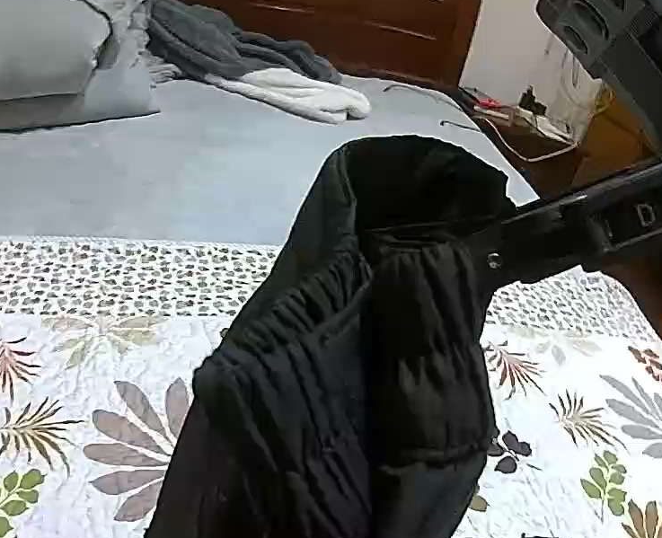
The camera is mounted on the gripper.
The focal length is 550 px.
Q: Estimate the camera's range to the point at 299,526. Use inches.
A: 3.6 in
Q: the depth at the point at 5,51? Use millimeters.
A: 906 mm
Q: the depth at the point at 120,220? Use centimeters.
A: 80.7 cm
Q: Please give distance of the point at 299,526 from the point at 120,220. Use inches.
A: 31.2 in
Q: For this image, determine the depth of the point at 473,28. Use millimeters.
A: 1864 mm
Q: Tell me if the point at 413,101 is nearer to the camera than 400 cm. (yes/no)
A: yes
